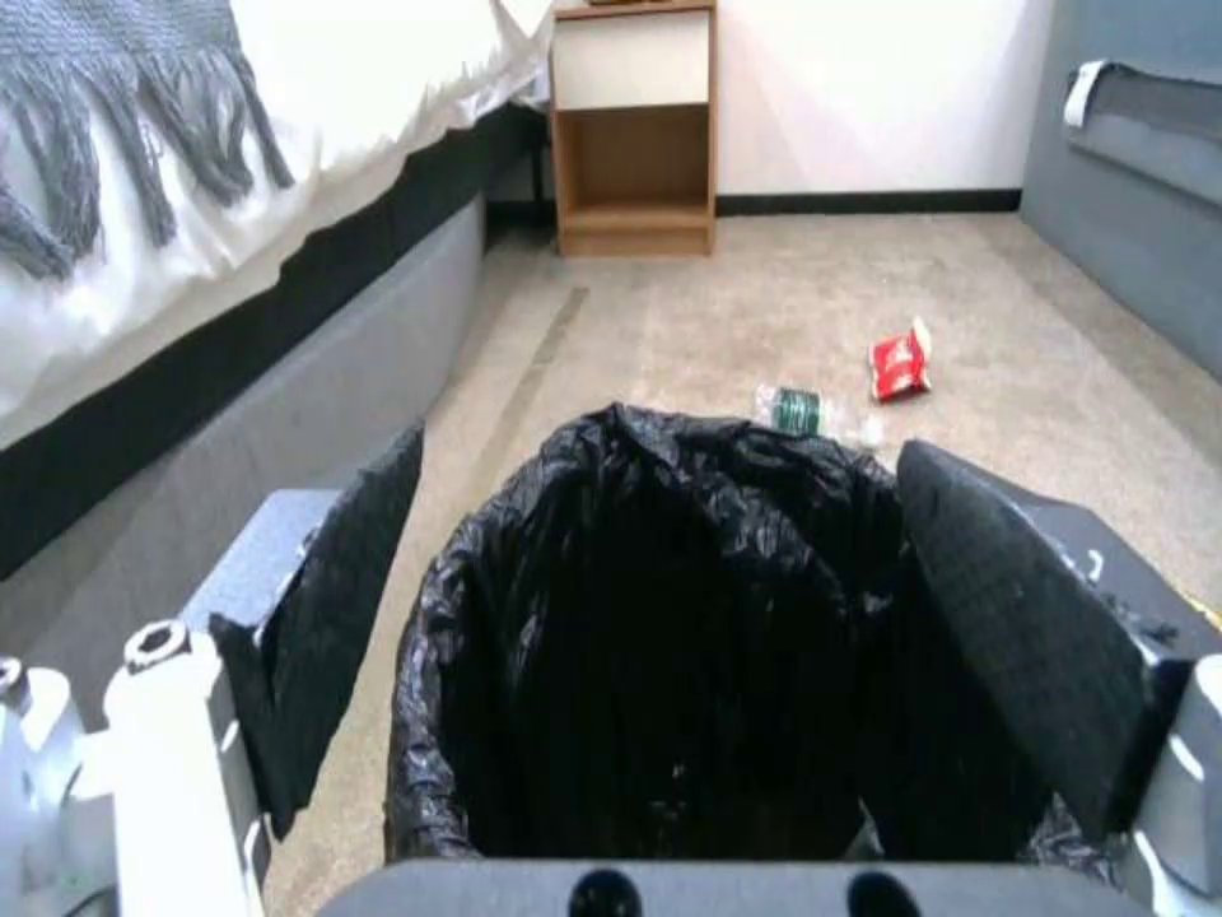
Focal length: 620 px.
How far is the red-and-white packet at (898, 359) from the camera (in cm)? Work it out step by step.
Physical size ≈ 10.1 cm
Edges: (870, 363), (931, 356)
Size in the image = √((931 − 870)² + (363 − 356)²) = 61 px
Depth = focal length × physical size ÷ size in the image = 620 × 10.1 ÷ 61 = 102.7 cm
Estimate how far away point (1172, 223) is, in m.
1.022
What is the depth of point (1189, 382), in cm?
94.7
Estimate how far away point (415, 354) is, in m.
0.965
